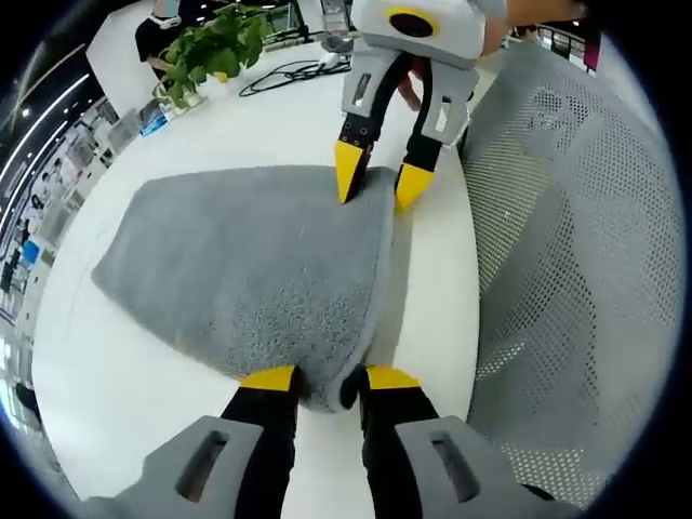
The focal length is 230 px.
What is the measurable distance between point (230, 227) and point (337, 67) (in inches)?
20.61

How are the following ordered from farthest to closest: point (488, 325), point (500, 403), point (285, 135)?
point (285, 135) → point (488, 325) → point (500, 403)

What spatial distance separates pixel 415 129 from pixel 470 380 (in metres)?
0.172

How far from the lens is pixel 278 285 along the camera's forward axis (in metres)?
0.147

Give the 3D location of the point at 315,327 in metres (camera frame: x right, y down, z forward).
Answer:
(-0.014, 0.037, 0.130)

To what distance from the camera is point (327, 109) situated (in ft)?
0.947

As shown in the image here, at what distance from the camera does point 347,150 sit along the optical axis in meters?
0.160

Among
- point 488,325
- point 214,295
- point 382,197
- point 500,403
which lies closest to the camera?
point 500,403

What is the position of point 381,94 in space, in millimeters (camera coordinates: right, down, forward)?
(31, -127, 136)

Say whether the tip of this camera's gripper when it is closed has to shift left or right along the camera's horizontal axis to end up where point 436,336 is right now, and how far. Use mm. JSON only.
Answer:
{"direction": "right", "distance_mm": 61}

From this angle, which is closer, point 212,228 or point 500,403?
point 500,403

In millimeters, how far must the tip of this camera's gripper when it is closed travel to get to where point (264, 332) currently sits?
45

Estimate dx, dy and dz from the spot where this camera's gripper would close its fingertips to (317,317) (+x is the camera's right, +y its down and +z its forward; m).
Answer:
(-0.010, -0.019, 0.009)

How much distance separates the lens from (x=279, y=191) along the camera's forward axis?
19.3 centimetres

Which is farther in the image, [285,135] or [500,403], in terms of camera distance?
[285,135]

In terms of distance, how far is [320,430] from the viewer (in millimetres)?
107

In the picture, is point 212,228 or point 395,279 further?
point 212,228

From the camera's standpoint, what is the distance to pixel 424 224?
165 mm

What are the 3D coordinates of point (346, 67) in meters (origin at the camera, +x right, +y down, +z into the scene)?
(0.018, -0.479, 0.408)

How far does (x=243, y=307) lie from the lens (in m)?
0.141

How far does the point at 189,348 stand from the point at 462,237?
0.217 metres

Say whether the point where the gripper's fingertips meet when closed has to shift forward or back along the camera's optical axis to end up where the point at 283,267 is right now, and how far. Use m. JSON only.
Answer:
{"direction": "forward", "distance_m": 0.030}

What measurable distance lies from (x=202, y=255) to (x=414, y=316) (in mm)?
167

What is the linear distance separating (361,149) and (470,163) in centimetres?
12.2

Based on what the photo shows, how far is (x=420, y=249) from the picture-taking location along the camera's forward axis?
15.6 centimetres

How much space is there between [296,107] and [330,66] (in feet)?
0.850

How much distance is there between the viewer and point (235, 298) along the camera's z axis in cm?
14.5
